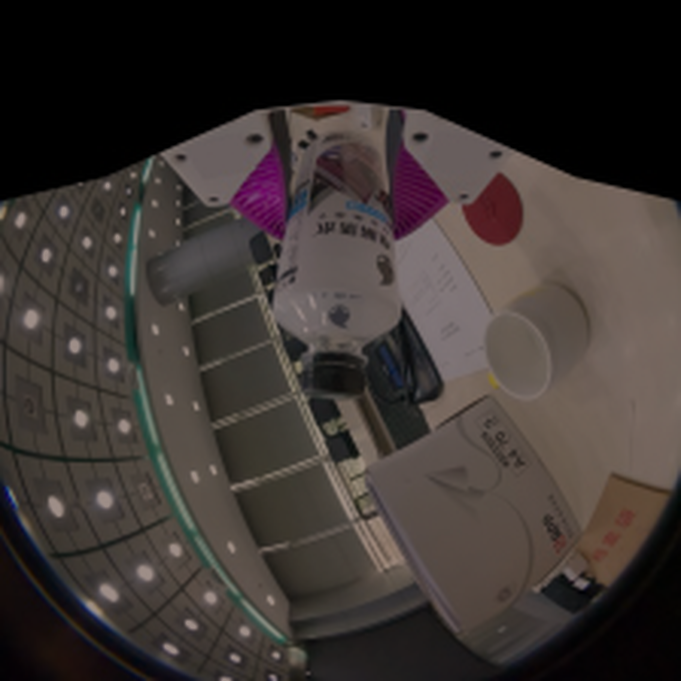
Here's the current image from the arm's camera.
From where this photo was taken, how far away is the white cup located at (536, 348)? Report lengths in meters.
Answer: 0.22
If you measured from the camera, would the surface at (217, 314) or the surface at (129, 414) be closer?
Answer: surface at (129, 414)
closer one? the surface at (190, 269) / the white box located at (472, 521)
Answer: white box located at (472, 521)
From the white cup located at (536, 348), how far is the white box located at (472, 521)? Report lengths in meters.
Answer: 0.21
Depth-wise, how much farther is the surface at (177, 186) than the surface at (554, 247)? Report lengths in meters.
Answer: 6.86
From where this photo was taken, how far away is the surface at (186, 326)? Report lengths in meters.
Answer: 5.52
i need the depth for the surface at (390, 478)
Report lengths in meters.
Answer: 0.29
